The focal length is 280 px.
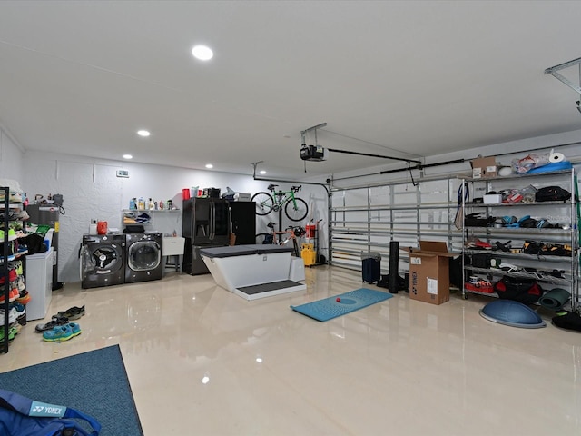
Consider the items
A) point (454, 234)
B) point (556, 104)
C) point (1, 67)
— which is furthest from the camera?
point (454, 234)

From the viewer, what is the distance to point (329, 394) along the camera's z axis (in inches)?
86.4

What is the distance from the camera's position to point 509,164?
493 cm

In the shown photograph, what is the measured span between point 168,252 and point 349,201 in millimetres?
4819

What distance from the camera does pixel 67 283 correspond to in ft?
19.0

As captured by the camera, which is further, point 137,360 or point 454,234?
point 454,234

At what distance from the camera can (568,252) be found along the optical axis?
3.88 meters

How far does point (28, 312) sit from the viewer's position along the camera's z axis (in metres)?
3.69

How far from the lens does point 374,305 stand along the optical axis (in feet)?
14.5

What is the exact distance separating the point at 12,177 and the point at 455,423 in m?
6.68

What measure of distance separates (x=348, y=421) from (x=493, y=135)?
15.7 ft

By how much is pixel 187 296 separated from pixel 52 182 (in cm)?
384

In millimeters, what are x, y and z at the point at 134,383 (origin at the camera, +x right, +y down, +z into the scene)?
(-1293, 1376, 2330)

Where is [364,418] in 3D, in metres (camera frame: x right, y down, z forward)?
(0.51, 1.38, 1.94)

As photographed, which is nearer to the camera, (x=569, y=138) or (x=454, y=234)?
(x=569, y=138)

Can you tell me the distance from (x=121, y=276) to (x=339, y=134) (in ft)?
16.6

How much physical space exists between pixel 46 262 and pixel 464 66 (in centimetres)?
544

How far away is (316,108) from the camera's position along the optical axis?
344 centimetres

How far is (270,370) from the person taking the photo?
2.54m

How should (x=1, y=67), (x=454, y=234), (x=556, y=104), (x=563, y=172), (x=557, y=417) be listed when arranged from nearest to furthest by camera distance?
(x=557, y=417) < (x=1, y=67) < (x=556, y=104) < (x=563, y=172) < (x=454, y=234)

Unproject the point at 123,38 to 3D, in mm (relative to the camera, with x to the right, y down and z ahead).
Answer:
(-1235, -1329, 2080)

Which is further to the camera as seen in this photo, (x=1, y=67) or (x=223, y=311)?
(x=223, y=311)

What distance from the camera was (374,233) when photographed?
7.06m
